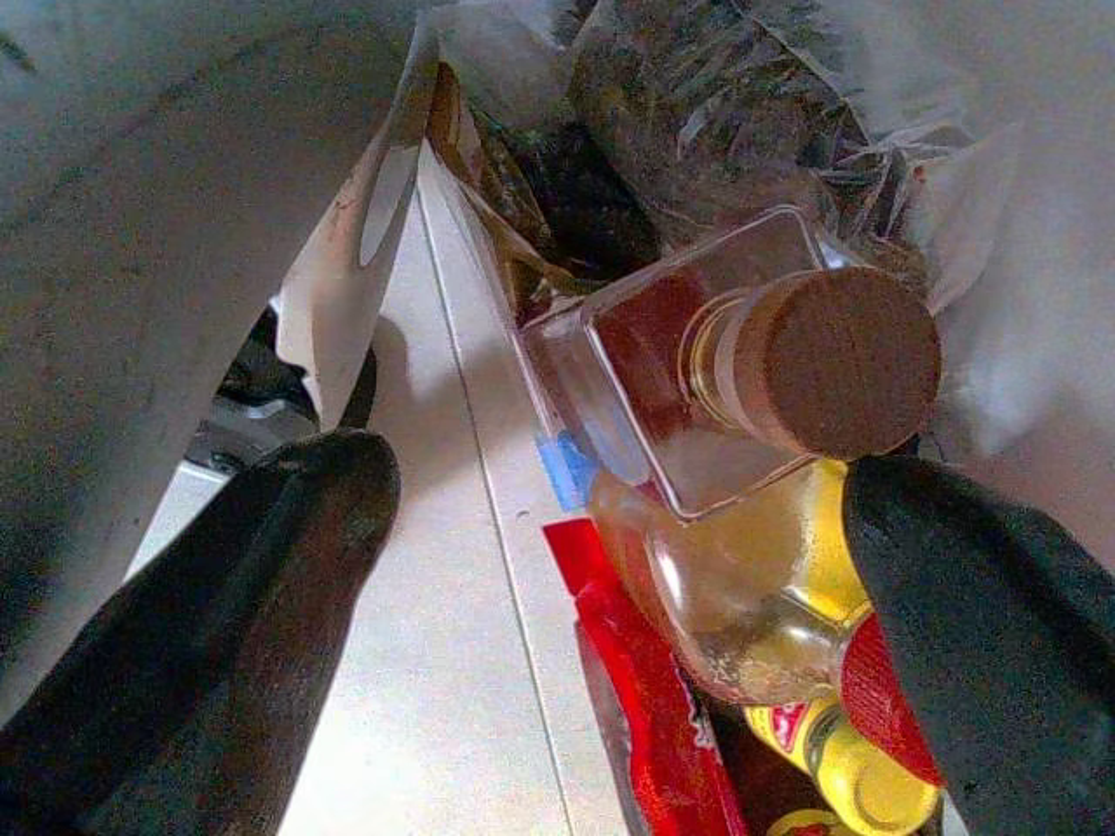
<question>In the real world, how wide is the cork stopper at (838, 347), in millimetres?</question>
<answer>30 millimetres</answer>
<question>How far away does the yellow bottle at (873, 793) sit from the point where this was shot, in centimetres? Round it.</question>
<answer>20 centimetres</answer>
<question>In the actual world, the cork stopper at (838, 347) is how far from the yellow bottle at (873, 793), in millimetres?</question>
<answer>158 millimetres</answer>
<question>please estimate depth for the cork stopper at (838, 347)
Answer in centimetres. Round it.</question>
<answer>10 centimetres</answer>
